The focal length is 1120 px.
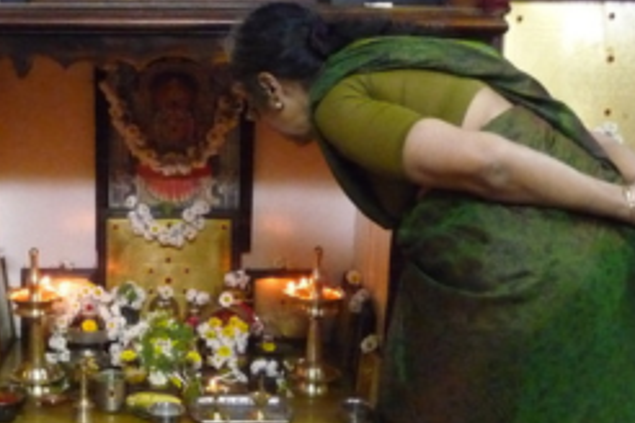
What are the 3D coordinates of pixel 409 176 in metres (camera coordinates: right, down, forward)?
(0.15, -0.05, 1.89)

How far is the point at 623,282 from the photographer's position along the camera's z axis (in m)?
1.95

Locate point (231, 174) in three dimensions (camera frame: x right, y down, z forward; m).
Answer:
(-0.27, -0.12, 3.48)

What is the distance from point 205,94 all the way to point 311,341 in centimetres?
81

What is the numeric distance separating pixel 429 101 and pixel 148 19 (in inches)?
34.2

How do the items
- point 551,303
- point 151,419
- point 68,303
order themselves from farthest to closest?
point 68,303, point 151,419, point 551,303

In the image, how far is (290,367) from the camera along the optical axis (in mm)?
3247

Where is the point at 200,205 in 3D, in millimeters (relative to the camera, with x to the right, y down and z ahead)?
(-361, -21, 3465)

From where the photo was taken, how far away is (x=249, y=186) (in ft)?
11.4

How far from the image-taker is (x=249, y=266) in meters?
3.53

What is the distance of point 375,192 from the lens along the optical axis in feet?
6.79

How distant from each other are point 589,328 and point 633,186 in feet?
0.79

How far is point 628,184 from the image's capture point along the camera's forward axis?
201 cm

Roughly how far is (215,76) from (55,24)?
22.7 inches

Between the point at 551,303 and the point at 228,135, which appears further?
the point at 228,135

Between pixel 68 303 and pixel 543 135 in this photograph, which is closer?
pixel 543 135

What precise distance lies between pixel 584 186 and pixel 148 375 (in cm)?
156

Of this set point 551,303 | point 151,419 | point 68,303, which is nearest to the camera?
point 551,303

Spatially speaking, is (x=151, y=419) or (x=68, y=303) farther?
(x=68, y=303)

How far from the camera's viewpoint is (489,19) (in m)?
2.67

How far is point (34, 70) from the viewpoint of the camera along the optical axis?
3369 millimetres

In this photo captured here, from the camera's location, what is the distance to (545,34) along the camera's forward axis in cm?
340

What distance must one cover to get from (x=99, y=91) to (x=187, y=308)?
72 centimetres
